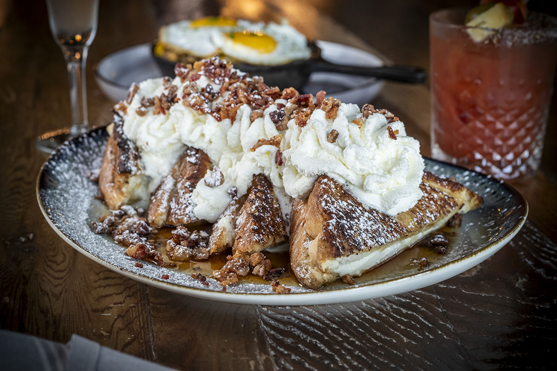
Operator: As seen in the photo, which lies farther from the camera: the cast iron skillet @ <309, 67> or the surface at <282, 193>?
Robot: cast iron skillet @ <309, 67>
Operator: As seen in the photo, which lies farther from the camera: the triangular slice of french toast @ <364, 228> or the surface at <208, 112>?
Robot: surface at <208, 112>
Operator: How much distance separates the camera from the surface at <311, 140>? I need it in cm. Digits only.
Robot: 49.9
